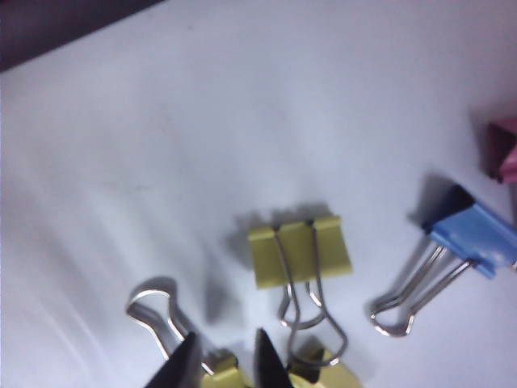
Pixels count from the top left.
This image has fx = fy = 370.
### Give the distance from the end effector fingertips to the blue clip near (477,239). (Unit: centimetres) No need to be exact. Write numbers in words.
Seven centimetres.

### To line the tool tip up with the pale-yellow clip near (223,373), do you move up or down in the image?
Down.

